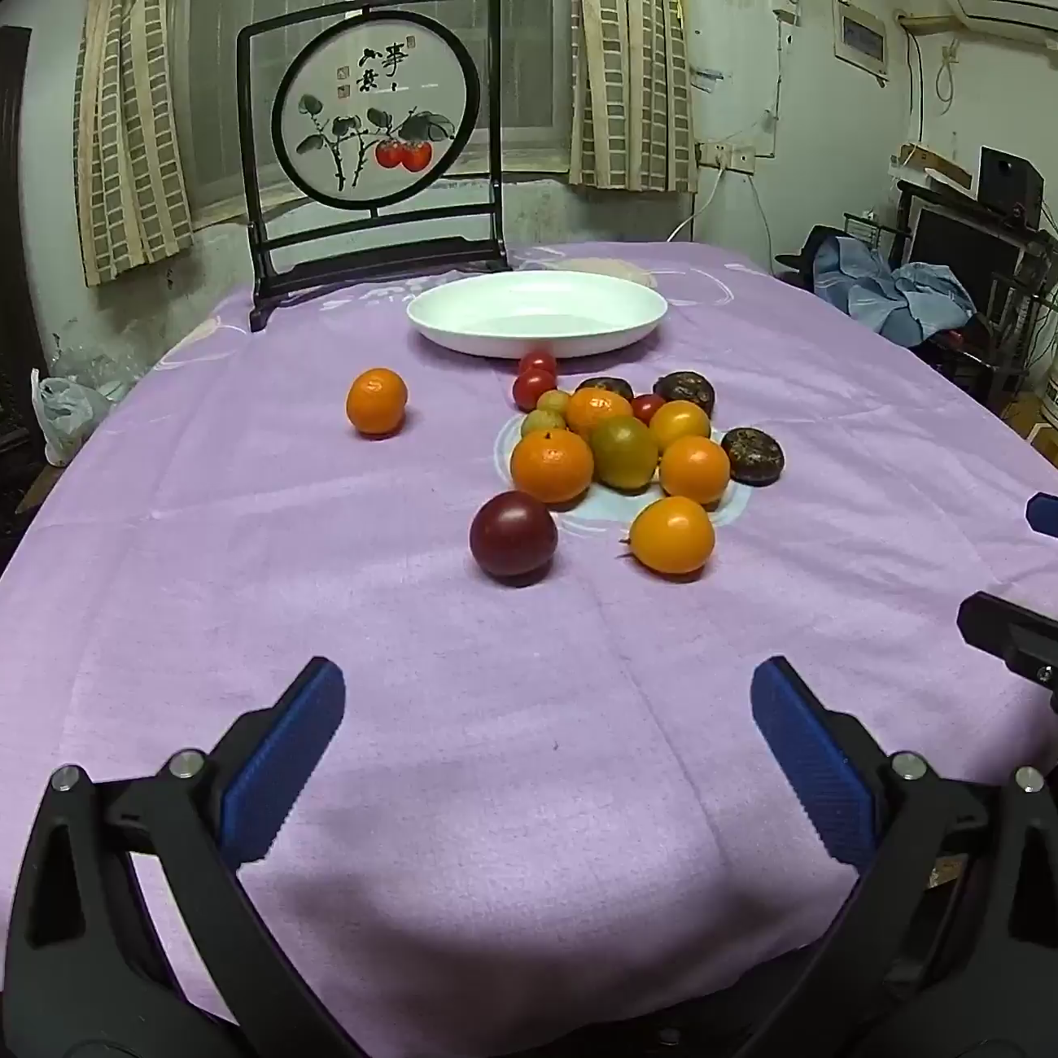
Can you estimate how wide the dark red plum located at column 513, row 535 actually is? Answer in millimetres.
approximately 39 mm
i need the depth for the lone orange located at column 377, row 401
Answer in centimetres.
approximately 30.5 cm
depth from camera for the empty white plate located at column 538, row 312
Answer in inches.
approximately 20.1 in
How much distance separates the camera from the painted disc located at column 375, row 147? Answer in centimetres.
approximately 49.5 cm
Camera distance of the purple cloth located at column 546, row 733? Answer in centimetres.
approximately 16.5 cm
